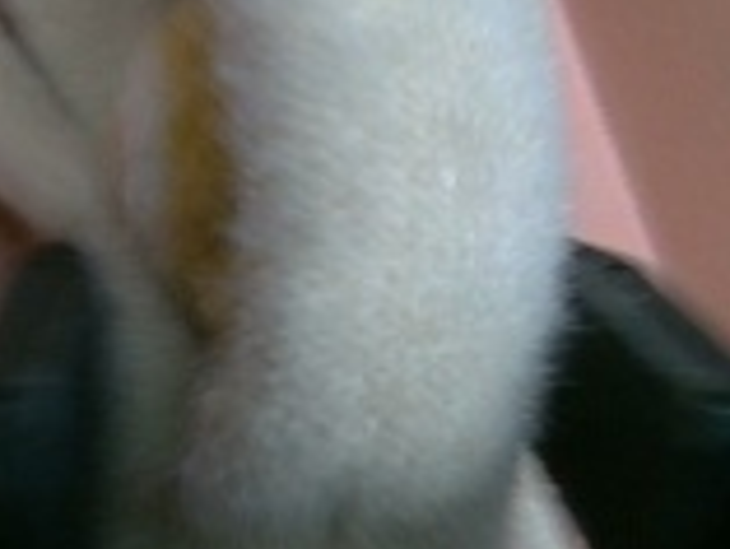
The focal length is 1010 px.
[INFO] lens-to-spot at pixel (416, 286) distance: 0.081 m
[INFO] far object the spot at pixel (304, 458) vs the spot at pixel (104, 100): the spot at pixel (104, 100)
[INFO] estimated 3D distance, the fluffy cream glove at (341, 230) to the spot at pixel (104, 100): 0.041 m
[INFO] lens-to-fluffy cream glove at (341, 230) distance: 0.080 m
